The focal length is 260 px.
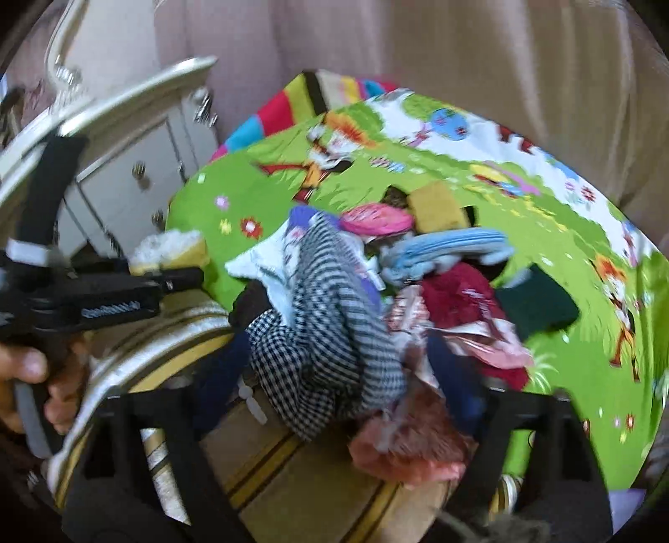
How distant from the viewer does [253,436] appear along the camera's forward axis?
0.373 feet

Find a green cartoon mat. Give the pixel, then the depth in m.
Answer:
[543,376], 0.176 m

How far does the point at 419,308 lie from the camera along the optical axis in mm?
169

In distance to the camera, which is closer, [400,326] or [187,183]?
[400,326]

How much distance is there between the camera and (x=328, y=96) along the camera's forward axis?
0.42m

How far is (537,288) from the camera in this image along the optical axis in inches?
7.21

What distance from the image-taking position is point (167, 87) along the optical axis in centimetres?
29.1

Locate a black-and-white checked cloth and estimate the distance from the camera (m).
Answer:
[326, 355], 0.108 m

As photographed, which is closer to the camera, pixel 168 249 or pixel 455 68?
pixel 168 249

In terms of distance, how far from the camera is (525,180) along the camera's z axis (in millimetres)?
429

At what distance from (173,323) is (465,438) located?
0.20 meters

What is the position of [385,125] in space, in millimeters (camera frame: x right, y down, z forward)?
(108, -307, 522)

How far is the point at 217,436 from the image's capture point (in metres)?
0.11

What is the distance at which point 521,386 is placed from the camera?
0.451ft

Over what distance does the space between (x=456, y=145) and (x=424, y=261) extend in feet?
1.49

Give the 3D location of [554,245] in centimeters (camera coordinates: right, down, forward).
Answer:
(34.7, -2.4, 30.3)

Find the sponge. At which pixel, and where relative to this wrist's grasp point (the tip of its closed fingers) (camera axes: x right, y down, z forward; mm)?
[171, 250], offset (-125, -44, 34)

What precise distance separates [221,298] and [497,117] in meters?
0.64

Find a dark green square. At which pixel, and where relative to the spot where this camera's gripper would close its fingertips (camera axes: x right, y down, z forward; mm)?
[539,309], offset (173, 6, 39)

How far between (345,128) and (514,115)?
0.39 m

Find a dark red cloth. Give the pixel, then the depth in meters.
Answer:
[455,296], 0.180 meters

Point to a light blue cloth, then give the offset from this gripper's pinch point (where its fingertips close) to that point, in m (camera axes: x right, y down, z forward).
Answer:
(452, 247), offset (0.084, -0.047, 0.049)

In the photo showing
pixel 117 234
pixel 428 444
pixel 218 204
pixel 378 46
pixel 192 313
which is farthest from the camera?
pixel 378 46
